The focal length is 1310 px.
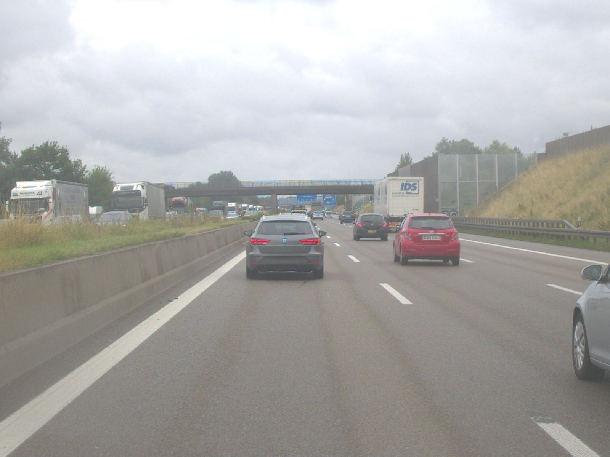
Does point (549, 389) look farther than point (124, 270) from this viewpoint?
No

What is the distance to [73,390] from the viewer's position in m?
11.0

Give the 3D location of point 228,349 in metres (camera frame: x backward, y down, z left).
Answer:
(-14.44, 1.33, 0.84)

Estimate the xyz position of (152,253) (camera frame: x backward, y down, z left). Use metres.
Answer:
(-21.95, 0.41, 2.56)

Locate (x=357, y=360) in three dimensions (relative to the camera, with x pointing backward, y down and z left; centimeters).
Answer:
(-1336, 134, -54)

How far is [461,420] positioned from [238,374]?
10.5 feet

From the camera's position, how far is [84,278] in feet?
50.7

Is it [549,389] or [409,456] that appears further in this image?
[549,389]

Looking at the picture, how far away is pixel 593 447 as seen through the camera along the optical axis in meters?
8.50

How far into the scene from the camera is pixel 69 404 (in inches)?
404

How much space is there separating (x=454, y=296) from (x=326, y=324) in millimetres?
6428

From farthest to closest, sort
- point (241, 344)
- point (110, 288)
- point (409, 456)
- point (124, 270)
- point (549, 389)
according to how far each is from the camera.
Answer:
point (124, 270)
point (110, 288)
point (241, 344)
point (549, 389)
point (409, 456)

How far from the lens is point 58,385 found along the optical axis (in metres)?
11.3

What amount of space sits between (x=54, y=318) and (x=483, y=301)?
10.3 m

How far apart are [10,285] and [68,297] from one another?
260 centimetres

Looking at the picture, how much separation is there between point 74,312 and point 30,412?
4669 mm

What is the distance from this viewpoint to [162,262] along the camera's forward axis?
910 inches

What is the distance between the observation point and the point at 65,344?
1353 cm

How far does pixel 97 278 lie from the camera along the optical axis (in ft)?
53.3

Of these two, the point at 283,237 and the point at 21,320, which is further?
the point at 283,237

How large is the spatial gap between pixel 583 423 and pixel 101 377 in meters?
4.59

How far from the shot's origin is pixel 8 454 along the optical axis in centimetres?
815

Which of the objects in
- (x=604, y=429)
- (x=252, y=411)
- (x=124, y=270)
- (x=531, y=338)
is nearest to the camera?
(x=604, y=429)
